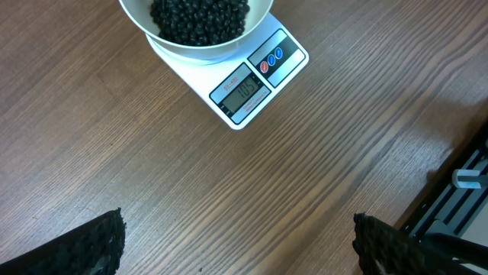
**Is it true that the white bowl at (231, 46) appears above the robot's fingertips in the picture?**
Yep

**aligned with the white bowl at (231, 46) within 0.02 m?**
Nope

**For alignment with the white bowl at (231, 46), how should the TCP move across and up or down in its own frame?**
Left: 0.014 m, then up: 0.044 m

